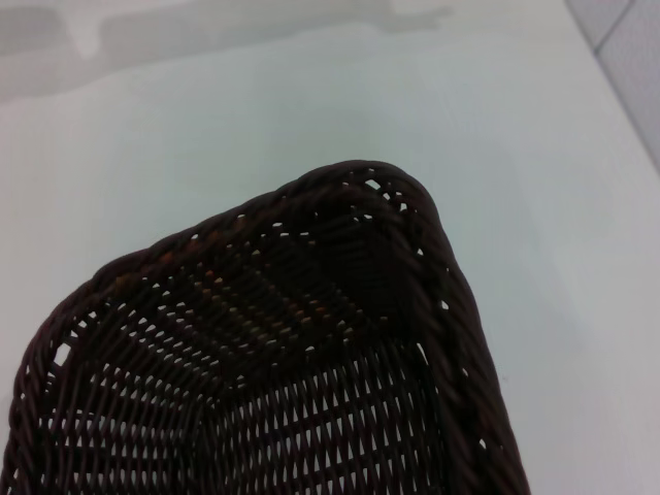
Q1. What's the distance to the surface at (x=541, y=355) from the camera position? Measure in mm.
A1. Maybe 447 mm.

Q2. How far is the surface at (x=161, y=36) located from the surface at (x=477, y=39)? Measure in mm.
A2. Best guess: 290 mm.

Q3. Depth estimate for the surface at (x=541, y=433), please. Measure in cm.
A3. 41.8 cm from the camera.

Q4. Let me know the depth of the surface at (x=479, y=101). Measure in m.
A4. Somewhere near 0.553 m.

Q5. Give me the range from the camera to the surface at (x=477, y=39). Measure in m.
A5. 0.596 m from the camera.

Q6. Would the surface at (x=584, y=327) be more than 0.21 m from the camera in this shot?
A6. Yep

